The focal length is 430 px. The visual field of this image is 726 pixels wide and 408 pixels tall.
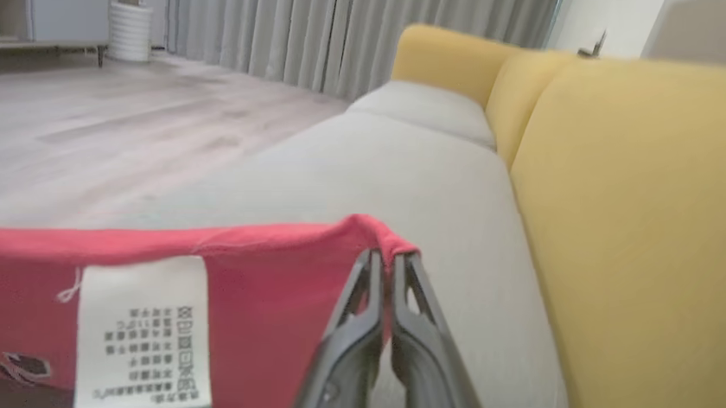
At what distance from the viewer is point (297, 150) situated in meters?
0.828

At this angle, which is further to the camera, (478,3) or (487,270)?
(478,3)

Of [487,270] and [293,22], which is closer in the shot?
[487,270]

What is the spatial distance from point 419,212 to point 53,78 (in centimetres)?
245.3

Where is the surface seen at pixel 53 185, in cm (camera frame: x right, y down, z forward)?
(-89.4, -5.3, 125.5)

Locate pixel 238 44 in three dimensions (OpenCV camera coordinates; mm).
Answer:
(-1012, -1294, 3571)

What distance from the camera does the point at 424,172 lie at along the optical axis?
872mm

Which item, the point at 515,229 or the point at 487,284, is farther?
the point at 515,229

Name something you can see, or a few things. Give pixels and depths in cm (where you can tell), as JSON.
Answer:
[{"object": "white care label", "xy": [141, 353]}, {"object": "wooden floor", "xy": [46, 131], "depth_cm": 161.0}]

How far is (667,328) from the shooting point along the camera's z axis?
0.359 meters

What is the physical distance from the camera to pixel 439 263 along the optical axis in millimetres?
536

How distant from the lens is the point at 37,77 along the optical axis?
223.3 centimetres

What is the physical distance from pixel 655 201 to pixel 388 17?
3.141 m

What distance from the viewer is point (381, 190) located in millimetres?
712

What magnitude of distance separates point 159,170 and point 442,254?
1.256 metres

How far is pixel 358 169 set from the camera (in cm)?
78.0

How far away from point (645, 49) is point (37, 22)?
8.944ft

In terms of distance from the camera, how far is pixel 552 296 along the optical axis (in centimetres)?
61.7
